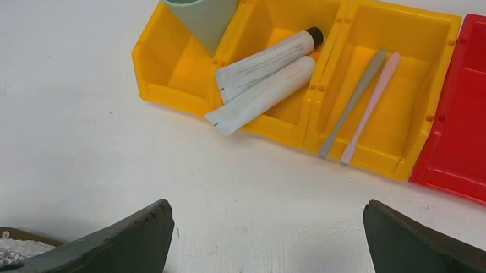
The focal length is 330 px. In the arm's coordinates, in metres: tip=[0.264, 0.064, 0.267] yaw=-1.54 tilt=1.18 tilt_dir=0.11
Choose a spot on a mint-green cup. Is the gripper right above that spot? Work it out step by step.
Mint-green cup: pixel (201, 14)
Where the gripper would land: (310, 244)
Offset right in the picture ≈ -0.105 m
Offset up in the picture ≈ 0.245 m
Picture right, in the arm's axes = (cos(yaw), sin(yaw)) = (cos(-1.54), sin(-1.54)) = (0.031, -1.000)
Picture up, in the arm's axes = (-sin(yaw), cos(yaw)) = (1.000, 0.031)
Move = offset right * picture right + offset up * picture up = -0.105 * (0.031, -1.000) + 0.245 * (1.000, 0.031) = (0.242, 0.113) m
Target = tip + move = (0.264, 0.064) + (0.242, 0.113) = (0.506, 0.177) m
Length of the move = sqrt(0.242^2 + 0.113^2) = 0.267 m
Lined up (within 0.02 m)? 0.267 >= 0.02, so no
